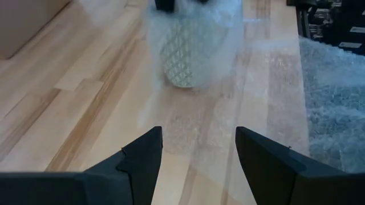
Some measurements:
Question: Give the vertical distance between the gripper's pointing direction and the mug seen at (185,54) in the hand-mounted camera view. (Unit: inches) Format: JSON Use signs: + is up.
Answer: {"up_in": 1.4}

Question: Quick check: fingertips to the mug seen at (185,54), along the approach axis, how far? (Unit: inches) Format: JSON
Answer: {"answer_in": 5.9}

